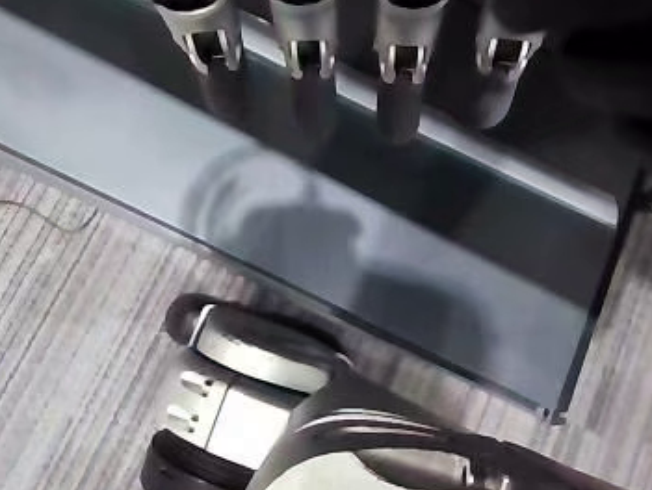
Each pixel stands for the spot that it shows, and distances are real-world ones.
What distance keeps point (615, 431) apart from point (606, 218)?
30.4cm

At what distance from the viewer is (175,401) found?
57.5 cm

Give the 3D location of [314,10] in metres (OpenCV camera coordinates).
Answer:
(-0.002, -0.052, 0.128)

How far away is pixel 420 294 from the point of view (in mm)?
515

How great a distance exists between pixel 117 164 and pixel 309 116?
1.130 feet

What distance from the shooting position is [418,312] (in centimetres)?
51.3

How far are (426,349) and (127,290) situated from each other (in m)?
0.307

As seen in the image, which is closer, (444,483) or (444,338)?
(444,483)

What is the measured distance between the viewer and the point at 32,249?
57.8 cm

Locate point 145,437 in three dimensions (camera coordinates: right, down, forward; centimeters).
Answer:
(-17.8, 19.3, 57.9)

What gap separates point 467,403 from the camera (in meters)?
0.643

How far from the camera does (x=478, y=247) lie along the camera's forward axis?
0.530 metres

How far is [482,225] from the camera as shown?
533 mm

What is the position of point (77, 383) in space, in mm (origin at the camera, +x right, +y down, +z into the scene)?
(-241, 136, 573)

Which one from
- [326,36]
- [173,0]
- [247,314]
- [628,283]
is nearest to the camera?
[173,0]

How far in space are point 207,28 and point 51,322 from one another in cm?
52.0

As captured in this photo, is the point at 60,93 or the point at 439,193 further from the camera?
the point at 439,193

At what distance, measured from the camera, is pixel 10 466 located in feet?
1.818

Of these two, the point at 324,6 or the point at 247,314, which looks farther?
the point at 247,314

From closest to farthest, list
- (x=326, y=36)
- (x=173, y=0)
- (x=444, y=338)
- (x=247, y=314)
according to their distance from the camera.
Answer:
(x=173, y=0)
(x=326, y=36)
(x=444, y=338)
(x=247, y=314)

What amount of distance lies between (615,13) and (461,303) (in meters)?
0.478

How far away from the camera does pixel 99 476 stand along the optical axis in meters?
0.567

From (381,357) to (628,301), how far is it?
0.347 metres
